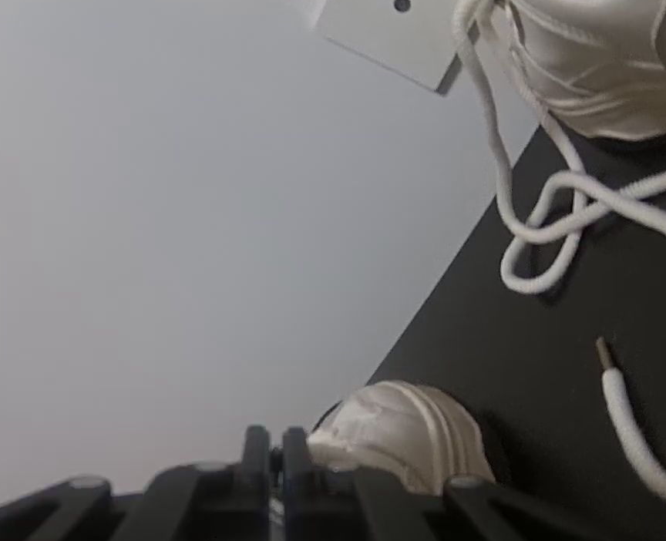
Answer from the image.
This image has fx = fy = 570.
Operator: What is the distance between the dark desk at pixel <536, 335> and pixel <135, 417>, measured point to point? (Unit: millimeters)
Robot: 470 mm.
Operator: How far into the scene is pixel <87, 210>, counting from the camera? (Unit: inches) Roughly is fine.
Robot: 19 in.
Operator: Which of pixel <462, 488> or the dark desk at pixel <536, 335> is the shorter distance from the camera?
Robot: Pixel <462, 488>.
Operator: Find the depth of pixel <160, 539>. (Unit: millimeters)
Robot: 68 mm.
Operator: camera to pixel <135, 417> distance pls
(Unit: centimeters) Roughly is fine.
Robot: 59 cm.
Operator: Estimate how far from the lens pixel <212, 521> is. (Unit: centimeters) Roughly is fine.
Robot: 9 cm.
